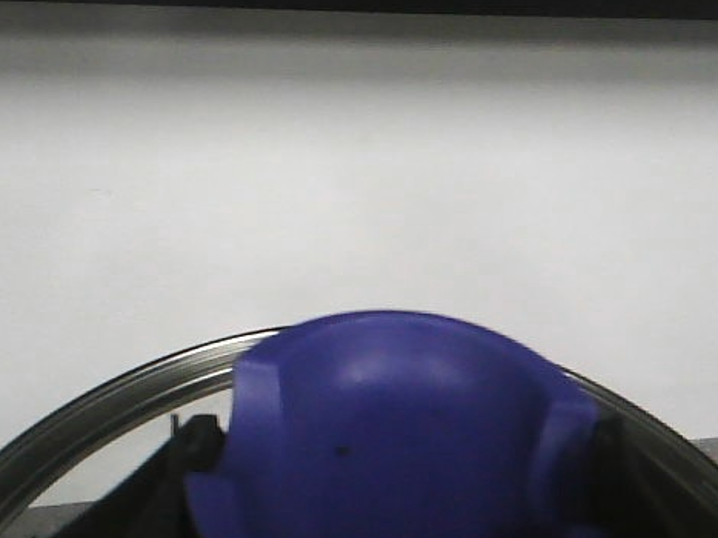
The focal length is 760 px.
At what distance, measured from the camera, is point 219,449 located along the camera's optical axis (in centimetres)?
10.6

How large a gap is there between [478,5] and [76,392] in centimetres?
30.2

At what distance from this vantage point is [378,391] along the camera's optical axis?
0.121 meters

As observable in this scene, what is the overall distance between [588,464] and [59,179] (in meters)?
0.322

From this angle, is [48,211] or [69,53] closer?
[69,53]

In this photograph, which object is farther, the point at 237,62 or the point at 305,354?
the point at 237,62

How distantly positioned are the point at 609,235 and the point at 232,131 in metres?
0.222

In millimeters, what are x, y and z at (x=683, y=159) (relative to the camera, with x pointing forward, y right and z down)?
(415, 181, -62)

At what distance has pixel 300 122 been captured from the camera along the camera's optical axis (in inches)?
14.59

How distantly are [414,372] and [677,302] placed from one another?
0.394 m

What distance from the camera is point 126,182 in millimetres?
373

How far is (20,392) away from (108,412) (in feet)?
0.984

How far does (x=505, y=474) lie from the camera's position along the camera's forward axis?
0.110m

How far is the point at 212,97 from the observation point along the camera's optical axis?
358 millimetres

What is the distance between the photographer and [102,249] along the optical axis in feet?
1.281

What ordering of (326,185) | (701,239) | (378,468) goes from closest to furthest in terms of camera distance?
1. (378,468)
2. (326,185)
3. (701,239)

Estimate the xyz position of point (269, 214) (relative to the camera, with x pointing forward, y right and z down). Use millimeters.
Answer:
(394, -46, -28)

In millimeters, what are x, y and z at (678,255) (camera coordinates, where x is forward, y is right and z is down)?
(449, 193, -8)

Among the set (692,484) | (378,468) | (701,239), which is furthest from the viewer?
(701,239)

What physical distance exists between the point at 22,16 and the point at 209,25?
0.076 metres

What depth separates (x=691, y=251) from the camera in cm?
44.8

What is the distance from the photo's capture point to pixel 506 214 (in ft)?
1.365
